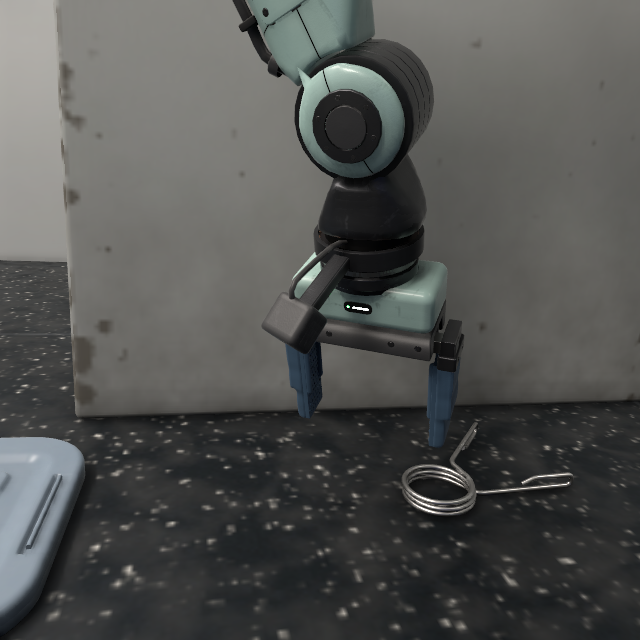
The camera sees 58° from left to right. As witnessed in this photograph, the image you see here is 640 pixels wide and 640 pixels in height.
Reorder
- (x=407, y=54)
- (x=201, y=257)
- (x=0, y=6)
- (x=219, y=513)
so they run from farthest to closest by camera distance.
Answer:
1. (x=0, y=6)
2. (x=201, y=257)
3. (x=219, y=513)
4. (x=407, y=54)

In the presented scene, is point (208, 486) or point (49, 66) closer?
point (208, 486)

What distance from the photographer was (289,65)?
0.30m

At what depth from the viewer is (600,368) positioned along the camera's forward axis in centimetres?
67.2

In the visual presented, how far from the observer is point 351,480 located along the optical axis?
489mm

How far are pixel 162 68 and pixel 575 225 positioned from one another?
17.21 inches

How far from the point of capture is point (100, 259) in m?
0.52

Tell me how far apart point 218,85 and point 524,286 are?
37.0 centimetres

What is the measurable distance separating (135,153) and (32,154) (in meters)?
0.79

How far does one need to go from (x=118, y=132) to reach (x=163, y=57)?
0.07m

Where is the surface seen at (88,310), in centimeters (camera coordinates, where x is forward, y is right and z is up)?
(52.7, -21.2, 0.9)

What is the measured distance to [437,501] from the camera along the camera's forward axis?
17.51 inches

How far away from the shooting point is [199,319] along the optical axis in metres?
0.55

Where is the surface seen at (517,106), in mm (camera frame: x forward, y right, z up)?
(557, 192, 207)

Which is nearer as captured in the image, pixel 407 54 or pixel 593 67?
pixel 407 54

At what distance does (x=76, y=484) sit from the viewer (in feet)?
1.42

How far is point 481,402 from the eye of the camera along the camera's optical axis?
0.65 meters

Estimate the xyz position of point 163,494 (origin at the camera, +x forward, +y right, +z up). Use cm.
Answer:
(45.1, -12.3, -13.7)

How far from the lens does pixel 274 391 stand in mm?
591

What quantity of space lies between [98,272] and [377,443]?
1.001 ft

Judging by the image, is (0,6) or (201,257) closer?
(201,257)

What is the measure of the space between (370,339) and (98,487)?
0.25 m

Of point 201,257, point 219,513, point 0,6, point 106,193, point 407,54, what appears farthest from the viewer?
point 0,6
